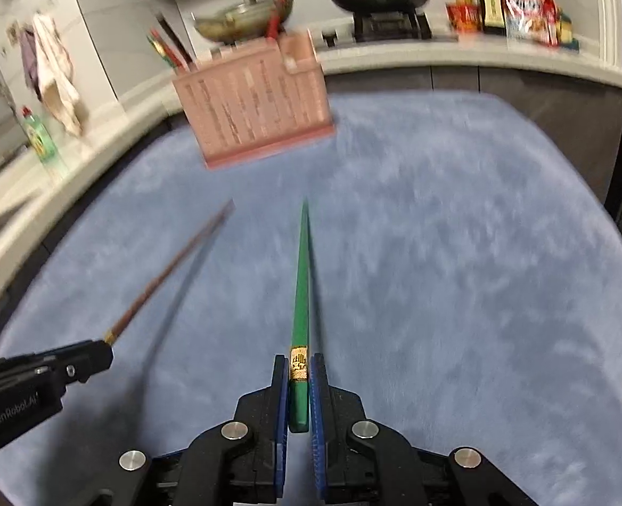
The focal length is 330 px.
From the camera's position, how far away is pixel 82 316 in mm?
264

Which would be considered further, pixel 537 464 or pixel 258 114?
pixel 258 114

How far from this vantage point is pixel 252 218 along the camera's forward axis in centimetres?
31.5

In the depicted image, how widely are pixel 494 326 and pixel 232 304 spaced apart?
0.601 ft

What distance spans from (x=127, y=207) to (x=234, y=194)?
7.12 inches

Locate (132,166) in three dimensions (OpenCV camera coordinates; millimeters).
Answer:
(-337, -173, 551)

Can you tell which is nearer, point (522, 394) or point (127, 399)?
point (522, 394)

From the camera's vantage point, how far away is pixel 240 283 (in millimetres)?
252

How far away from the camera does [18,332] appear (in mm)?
274

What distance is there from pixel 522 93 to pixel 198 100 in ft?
2.440

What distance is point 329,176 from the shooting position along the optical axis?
0.344m

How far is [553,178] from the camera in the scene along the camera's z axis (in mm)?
276

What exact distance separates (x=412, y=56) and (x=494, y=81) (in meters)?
0.212

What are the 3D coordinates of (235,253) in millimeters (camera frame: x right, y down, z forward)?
(-65, 0, 280)

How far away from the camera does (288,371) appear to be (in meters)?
0.112

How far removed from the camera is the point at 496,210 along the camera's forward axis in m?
0.256

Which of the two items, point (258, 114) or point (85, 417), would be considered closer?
point (85, 417)
